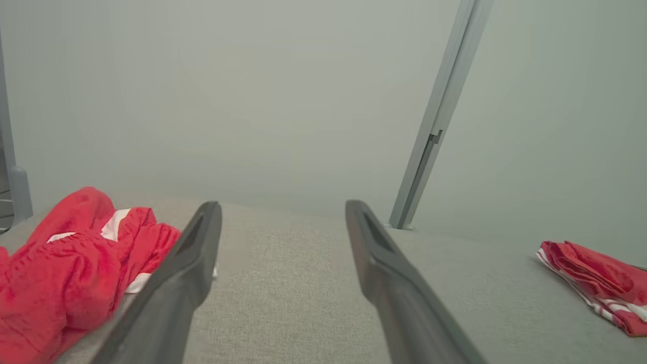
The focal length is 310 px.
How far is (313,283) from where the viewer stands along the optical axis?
1.135ft

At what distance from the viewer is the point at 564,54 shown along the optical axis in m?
0.746

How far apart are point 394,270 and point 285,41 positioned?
683 mm

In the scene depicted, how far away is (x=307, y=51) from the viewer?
0.683 metres

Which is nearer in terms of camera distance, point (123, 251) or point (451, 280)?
point (123, 251)

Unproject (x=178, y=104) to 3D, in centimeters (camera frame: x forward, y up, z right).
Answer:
(69.4, 17.8, -33.5)

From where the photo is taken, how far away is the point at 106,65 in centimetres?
64.1

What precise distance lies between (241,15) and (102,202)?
48.0 cm

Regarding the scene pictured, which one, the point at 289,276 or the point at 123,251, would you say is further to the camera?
the point at 289,276

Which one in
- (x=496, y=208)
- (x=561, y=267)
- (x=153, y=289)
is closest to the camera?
(x=153, y=289)

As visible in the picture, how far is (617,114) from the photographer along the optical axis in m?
0.804

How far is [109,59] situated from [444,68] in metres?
0.751

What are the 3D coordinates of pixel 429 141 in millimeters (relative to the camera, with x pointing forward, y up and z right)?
(809, 99, 261)

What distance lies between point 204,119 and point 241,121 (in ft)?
0.286

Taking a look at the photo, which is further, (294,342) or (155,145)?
(155,145)

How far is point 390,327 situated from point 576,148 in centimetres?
98.6

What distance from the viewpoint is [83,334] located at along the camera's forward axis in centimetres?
22.3

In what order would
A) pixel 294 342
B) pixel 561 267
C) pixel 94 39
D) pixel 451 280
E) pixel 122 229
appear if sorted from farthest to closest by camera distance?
pixel 94 39
pixel 561 267
pixel 451 280
pixel 122 229
pixel 294 342

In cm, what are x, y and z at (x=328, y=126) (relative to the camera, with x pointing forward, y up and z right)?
(75.3, 13.1, 1.1)

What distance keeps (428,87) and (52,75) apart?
85.8 centimetres

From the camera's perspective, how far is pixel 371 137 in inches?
30.54

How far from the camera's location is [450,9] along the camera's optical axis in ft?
2.249

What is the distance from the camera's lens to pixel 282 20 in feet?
2.140
